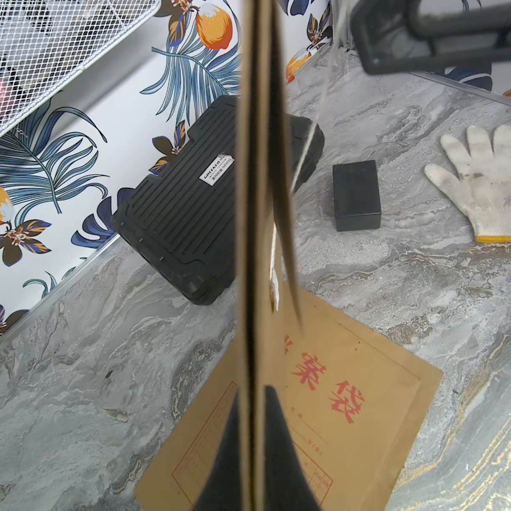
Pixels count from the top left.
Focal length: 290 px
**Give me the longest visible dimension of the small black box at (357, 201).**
close to 4.3in

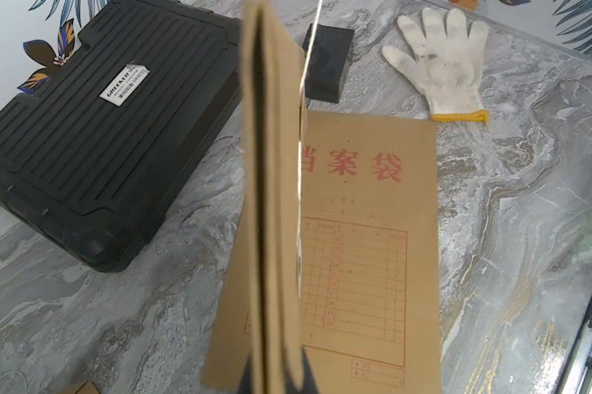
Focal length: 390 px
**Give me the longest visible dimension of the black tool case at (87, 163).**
close to 13.8in

